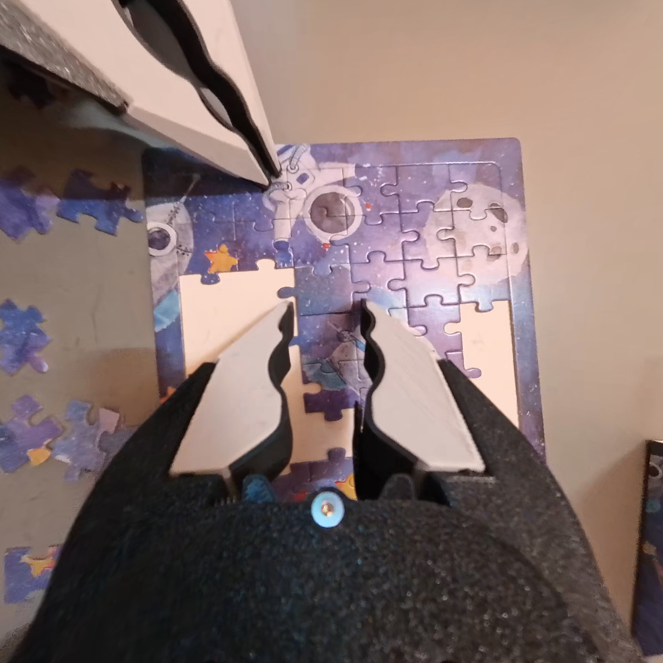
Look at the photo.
- lens-to-point (601,467) distance: 168 mm
- camera range to point (119,61): 93 mm
- point (601,467) / point (428,471) distance: 183 mm
- 3D distance between point (119,61) and point (456,501): 161 mm
